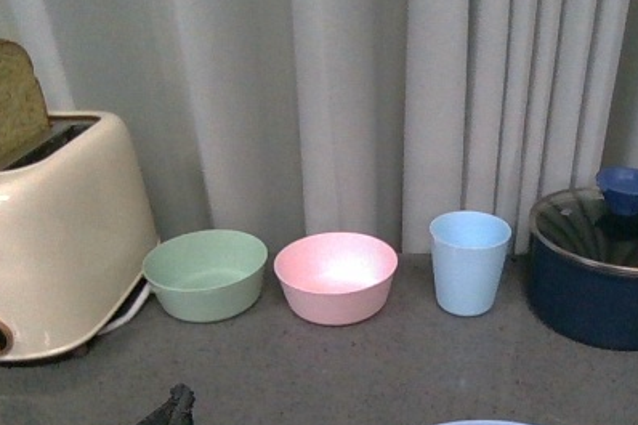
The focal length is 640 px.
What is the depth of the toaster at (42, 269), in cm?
50.5
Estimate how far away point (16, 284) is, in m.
0.489
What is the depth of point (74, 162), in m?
0.530
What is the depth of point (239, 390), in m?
0.518
